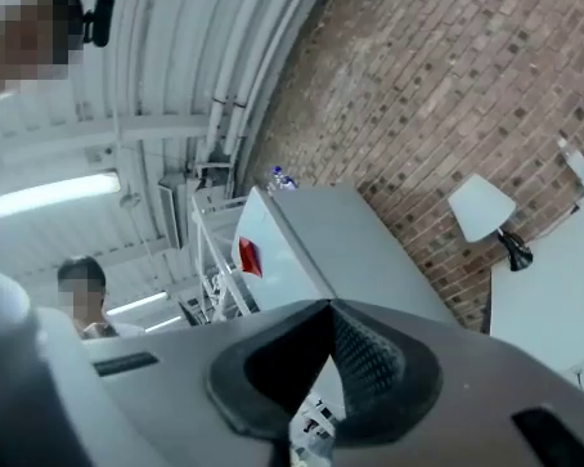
Range to the point at (193, 121), in cm? Answer in a sentence.
Answer: The picture puts the point at (193, 121) at a depth of 150.7cm.
Taking depth into account, what's the distance between the point at (158, 246) and the point at (360, 263), in cm? Answer in a sentence.
Answer: The straight-line distance between the point at (158, 246) and the point at (360, 263) is 314.4cm.
Work out which of the point at (426, 95) and the point at (502, 170) is closer to the camera. Answer in a sentence.
Answer: In the comparison between the point at (426, 95) and the point at (502, 170), the closer to the camera is the point at (502, 170).
In terms of distance to the camera, which is greater: the point at (360, 263) or the point at (158, 246)? Answer in a sentence.
Answer: In terms of distance to the camera, between the point at (360, 263) and the point at (158, 246) the larger belongs to the point at (158, 246).
What's the z-distance of the point at (160, 215) from the camera, in cm? Answer in a sentence.
Answer: The estimated depth of the point at (160, 215) from the camera is 243.7cm.
i need the depth for the point at (457, 59)
Answer in cm. Answer in a sentence.
Answer: The range from the camera to the point at (457, 59) is 40.1cm.
